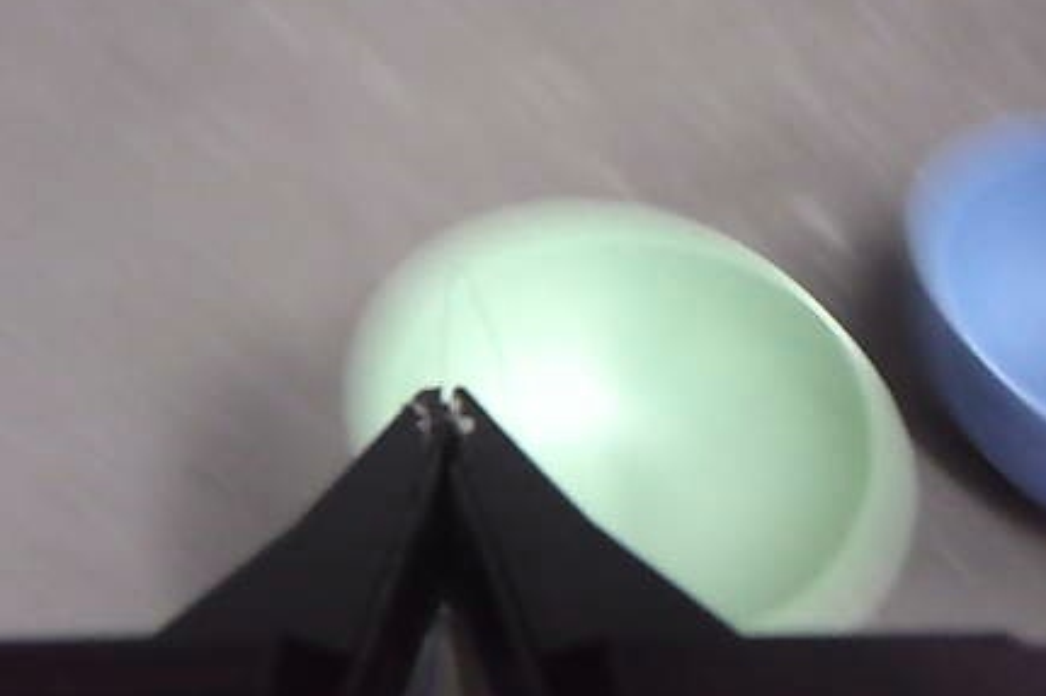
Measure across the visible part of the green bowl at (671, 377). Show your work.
Actual span: about 21.2 cm
Edges: (396, 273), (913, 518)
Span in pixels = sqrt((913 - 396)^2 + (518 - 273)^2) = 572 px
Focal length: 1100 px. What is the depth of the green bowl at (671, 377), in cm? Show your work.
Distance = focal length * actual span / span in pixels = 1100 * 21.2 / 572 = 40.8 cm
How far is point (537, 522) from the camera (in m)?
0.10
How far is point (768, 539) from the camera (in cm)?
33.5
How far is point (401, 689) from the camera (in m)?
0.10
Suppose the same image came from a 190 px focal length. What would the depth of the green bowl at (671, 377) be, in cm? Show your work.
Distance = focal length * actual span / span in pixels = 190 * 21.2 / 572 = 7.0 cm
